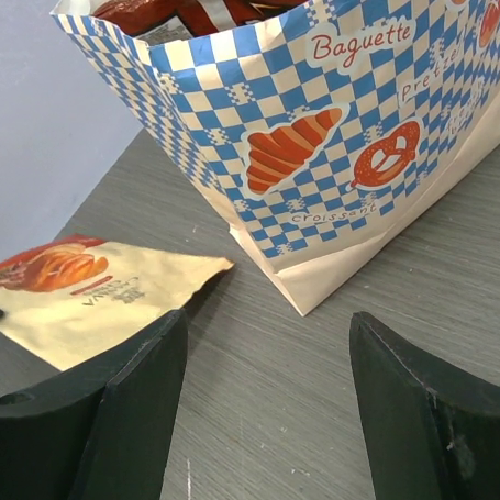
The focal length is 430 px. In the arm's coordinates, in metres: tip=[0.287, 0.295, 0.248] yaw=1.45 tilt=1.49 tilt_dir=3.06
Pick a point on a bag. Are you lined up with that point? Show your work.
Bag: at (321, 121)
Spot straight below the gripper: (391, 454)
Error right in the picture ~ 0.021 m (as if seen from straight overhead; perspective puts the point's pixel left of the landing spot)
Error up in the picture ~ 0.127 m
Picture right, in the arm's axes = (cos(yaw), sin(yaw)) = (cos(1.45), sin(1.45)) = (0.121, 0.993)
Picture up, in the arm's axes = (-sin(yaw), cos(yaw)) = (-0.993, 0.121)
Move = error right * picture right + error up * picture up = 0.021 * (0.121, 0.993) + 0.127 * (-0.993, 0.121) = (-0.124, 0.036) m
New position = tip + move = (0.287, 0.295) + (-0.124, 0.036) = (0.163, 0.331) m
Length of the move = sqrt((-0.124)**2 + 0.036**2) = 0.129 m
Lined up (within 0.02 m)? 0.129 >= 0.02, so no
